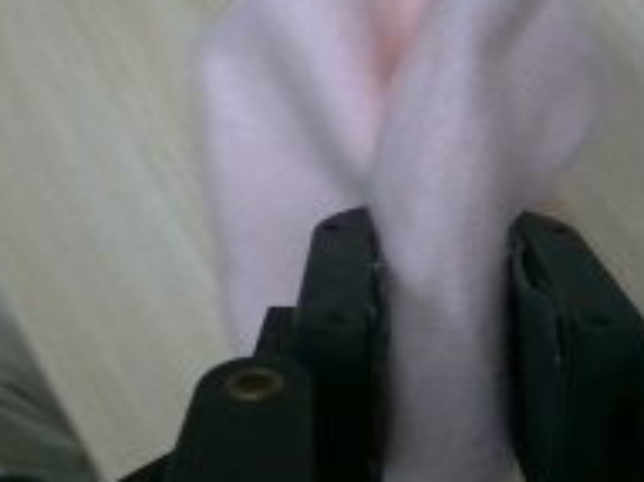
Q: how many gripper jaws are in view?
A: two
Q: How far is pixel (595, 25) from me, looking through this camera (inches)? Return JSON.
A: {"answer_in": 5.3}
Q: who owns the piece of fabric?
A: Can't tell who owns it from the photo.
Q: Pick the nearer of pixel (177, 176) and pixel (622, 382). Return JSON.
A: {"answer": "pixel (622, 382)"}
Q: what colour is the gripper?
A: black
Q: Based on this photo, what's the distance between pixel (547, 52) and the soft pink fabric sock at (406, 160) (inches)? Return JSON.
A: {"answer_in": 1.0}
